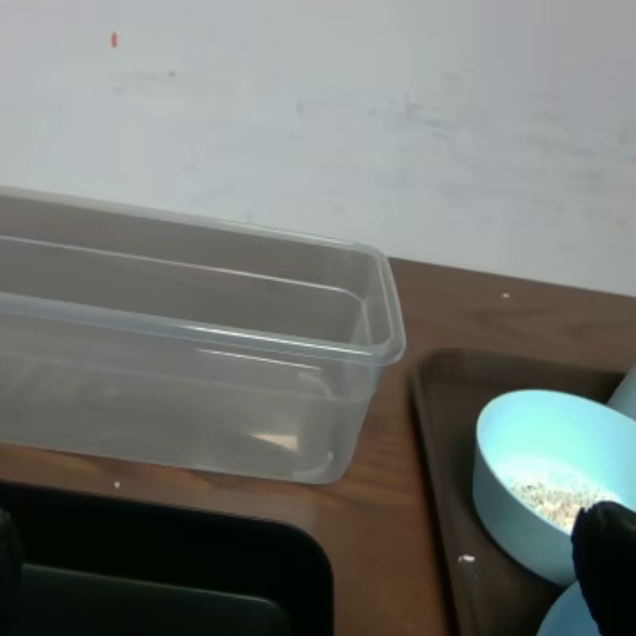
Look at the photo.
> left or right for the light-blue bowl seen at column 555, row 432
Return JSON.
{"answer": "right"}
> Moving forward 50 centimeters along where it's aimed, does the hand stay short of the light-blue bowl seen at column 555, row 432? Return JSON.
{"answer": false}
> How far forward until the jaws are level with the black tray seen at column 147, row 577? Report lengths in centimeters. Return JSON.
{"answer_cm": 11.3}
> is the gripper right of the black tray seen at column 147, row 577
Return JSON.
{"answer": true}
